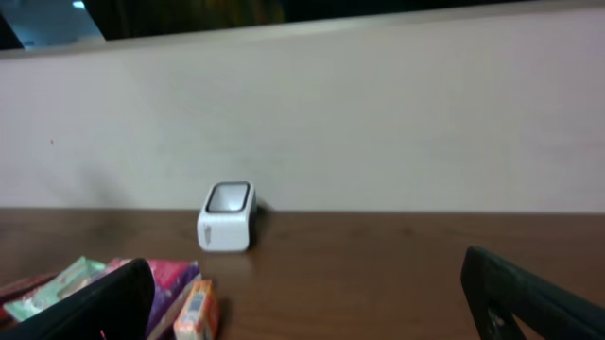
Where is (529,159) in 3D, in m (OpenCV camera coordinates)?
(0.418, -0.017, 0.552)

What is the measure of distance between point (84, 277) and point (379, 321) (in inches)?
15.30

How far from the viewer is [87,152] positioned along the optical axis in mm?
698

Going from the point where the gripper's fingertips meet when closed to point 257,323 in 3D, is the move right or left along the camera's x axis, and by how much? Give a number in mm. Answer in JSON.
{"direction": "left", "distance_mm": 51}

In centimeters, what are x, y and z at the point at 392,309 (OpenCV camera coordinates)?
(11.4, 17.3, 37.6)

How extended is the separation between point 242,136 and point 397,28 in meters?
0.348

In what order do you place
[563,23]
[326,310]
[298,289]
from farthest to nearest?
[563,23]
[298,289]
[326,310]

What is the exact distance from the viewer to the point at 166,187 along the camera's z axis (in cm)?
69.3

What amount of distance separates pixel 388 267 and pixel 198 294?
0.269 meters

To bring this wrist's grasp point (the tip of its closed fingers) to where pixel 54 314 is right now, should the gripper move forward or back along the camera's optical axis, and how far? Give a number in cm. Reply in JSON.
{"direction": "back", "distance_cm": 3.0}

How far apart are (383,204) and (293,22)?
406mm

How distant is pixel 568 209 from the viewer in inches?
22.38

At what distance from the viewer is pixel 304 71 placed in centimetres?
56.8

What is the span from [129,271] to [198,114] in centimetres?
58.1

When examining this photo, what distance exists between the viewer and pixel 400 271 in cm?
44.2

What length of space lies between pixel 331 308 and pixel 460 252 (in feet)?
0.766

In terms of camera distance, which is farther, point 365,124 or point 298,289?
point 365,124

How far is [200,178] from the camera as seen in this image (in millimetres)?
671

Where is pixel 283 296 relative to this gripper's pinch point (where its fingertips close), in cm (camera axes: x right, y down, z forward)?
(-2.2, 13.6, 31.6)

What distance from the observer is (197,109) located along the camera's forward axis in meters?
0.623

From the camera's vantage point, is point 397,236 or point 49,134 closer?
point 397,236

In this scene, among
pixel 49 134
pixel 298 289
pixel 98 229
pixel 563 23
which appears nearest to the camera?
pixel 298 289

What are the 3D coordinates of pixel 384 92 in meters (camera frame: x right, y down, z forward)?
(0.153, -0.139, 0.556)

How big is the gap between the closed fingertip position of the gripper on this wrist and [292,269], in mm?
387

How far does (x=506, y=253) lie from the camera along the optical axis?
0.464m

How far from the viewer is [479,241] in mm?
502

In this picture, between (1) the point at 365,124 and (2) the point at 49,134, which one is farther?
(2) the point at 49,134
